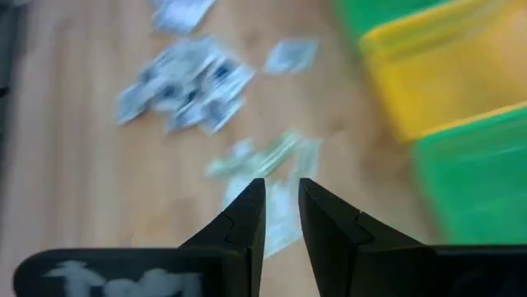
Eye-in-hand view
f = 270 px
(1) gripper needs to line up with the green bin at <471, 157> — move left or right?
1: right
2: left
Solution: 1
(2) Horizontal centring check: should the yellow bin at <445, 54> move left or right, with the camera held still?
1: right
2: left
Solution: 2
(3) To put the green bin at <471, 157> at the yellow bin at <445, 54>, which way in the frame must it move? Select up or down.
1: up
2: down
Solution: 1
